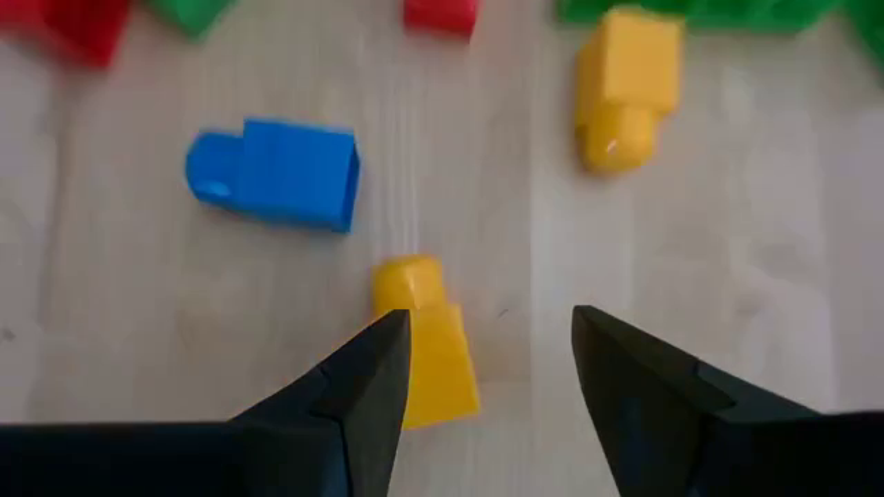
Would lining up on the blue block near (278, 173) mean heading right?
nope
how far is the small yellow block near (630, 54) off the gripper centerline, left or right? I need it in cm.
6.1 centimeters to the right
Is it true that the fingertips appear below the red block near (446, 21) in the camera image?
yep
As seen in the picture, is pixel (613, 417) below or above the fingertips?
below
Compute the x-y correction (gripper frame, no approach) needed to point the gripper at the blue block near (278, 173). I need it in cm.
6.5 centimeters to the left, 2.8 centimeters up
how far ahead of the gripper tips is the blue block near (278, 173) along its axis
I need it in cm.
5.1 centimeters
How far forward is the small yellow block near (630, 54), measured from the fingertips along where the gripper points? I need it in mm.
91 millimeters
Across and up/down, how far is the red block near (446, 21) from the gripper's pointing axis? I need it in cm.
1.0 centimeters to the left, 8.0 centimeters up
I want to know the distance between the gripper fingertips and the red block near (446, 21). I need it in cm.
13.9 centimeters
